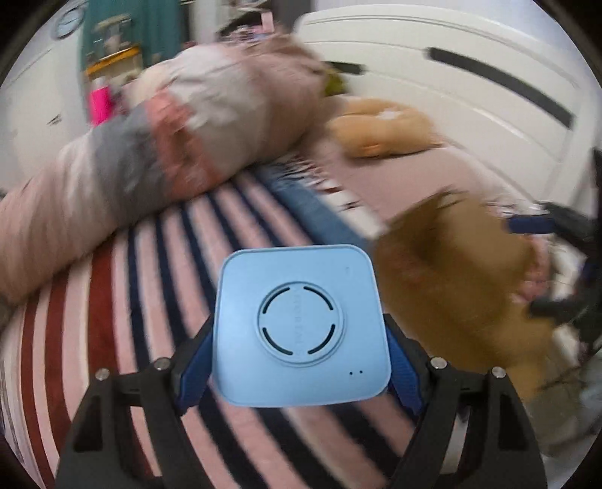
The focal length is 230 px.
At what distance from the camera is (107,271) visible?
0.36 m

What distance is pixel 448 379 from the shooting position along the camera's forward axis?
0.06 meters

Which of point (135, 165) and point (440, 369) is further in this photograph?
point (135, 165)

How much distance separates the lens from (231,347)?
0.09 meters

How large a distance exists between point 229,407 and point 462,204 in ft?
1.29

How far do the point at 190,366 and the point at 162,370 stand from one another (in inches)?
0.45

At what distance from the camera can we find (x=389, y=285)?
0.16m

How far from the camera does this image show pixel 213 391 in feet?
0.79

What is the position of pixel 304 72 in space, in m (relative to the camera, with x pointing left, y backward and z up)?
(-0.010, -0.464, 0.471)

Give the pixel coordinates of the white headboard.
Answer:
(452,75)

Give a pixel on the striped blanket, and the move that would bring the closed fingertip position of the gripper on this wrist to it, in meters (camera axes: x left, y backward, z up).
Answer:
[124,301], offset (0.313, -0.186, -0.049)

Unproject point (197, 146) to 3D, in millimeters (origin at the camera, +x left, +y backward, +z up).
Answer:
(223, -422, 231)

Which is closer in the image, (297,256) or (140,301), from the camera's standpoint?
(297,256)

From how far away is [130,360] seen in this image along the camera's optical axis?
0.25m

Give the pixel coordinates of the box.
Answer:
(452, 293)

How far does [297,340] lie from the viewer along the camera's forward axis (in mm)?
91

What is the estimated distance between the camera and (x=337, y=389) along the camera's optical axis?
0.08 metres

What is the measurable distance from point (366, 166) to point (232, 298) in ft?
1.55

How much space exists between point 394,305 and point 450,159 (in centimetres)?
48.8

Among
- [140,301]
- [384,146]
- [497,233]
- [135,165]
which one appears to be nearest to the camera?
[497,233]
